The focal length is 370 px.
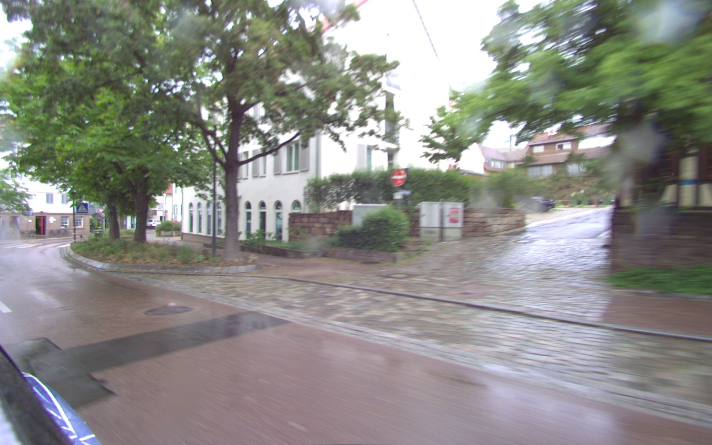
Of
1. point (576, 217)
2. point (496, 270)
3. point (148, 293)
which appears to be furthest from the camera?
point (576, 217)

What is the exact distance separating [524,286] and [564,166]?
1739 inches

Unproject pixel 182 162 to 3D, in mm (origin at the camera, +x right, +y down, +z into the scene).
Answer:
(-8162, -2764, 17976)

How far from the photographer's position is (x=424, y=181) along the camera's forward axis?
50.5ft

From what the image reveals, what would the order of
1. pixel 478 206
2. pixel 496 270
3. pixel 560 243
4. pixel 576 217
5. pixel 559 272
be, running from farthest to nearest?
pixel 576 217, pixel 478 206, pixel 560 243, pixel 496 270, pixel 559 272

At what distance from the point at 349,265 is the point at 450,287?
16.5ft

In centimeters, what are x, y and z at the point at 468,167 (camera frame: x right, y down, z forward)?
(1371, -600, 4281)

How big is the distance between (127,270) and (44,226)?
4409 centimetres

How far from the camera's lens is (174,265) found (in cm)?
1186

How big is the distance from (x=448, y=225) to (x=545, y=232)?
4.08 m

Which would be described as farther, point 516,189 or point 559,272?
point 516,189

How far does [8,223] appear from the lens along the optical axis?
4173cm

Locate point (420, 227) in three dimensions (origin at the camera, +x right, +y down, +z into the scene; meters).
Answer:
(2.82, 0.26, 14.90)

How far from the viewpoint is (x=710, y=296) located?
639 centimetres

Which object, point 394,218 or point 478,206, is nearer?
point 394,218

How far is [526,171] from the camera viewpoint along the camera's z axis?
48575 mm

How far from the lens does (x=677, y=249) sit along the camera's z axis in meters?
7.52

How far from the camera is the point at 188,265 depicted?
11.7 metres

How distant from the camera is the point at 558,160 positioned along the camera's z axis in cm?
4540

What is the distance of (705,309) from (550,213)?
18589 millimetres

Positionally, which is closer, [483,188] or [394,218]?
[394,218]

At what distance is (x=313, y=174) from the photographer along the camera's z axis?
1814 cm

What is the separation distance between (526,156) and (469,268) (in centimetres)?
4474
